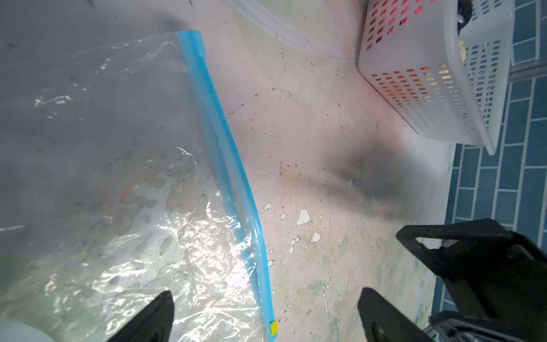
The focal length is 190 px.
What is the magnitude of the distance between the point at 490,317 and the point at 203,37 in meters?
0.296

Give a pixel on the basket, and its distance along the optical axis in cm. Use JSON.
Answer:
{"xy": [414, 89], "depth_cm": 24.7}

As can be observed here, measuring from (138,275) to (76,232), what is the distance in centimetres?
4.5

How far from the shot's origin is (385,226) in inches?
13.75

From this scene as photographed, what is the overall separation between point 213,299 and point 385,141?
0.337 m

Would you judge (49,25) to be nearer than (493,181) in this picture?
Yes

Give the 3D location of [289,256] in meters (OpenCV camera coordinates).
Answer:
(0.026, 0.074, 0.216)

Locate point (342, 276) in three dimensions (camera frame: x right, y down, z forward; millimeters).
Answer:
(111, 123, 280)

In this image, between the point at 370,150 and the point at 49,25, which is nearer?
the point at 49,25

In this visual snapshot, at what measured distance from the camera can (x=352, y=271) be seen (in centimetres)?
29.4

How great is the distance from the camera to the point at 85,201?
115mm

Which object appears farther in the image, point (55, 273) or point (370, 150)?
point (370, 150)

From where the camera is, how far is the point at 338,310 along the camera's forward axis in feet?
0.921

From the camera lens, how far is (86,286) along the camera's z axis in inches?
4.64

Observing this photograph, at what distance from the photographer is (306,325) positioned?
242mm

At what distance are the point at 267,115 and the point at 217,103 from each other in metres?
0.051

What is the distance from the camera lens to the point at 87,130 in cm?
11.3

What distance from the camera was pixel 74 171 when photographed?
4.36 inches
